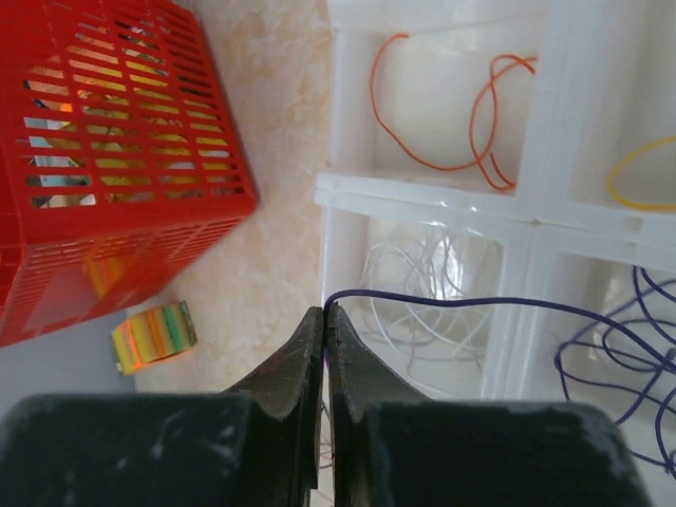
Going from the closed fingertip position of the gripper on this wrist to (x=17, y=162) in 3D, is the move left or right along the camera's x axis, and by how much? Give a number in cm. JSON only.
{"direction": "left", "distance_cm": 21.2}

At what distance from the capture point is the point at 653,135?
209 millimetres

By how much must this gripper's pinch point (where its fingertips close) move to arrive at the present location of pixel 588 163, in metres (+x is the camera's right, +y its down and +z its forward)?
(0.110, -0.060, 0.025)

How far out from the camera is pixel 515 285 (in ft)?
0.627

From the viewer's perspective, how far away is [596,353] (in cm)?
24.1

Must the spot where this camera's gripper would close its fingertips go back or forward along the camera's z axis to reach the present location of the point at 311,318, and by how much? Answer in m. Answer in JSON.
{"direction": "back", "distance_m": 0.023}

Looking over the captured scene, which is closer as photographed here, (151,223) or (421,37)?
(421,37)

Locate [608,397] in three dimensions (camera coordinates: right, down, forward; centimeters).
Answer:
(15.9, 8.2, 24.0)

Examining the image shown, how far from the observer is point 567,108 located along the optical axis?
168mm

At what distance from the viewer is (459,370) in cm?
30.8

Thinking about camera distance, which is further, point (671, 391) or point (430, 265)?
point (430, 265)

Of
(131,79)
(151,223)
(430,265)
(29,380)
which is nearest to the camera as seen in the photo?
(430,265)

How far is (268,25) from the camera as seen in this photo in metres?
0.405

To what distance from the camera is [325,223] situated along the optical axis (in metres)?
0.323

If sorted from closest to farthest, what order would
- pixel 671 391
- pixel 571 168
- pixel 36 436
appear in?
pixel 36 436, pixel 571 168, pixel 671 391

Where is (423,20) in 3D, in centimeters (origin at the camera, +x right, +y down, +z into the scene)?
(5.4, -15.0, 26.0)

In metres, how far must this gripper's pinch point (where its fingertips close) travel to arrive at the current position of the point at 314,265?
0.256

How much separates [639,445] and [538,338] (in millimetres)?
115

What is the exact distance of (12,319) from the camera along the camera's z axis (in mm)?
420

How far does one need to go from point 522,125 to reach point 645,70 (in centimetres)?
6.4

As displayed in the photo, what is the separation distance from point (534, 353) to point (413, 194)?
0.100 m

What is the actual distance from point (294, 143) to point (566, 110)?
274mm

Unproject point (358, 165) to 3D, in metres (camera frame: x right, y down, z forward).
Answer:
(0.016, -0.071, 0.323)

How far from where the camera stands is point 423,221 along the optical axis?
0.225 metres

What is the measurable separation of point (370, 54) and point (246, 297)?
306mm

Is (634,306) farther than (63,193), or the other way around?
(63,193)

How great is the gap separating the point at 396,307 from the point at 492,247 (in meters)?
0.099
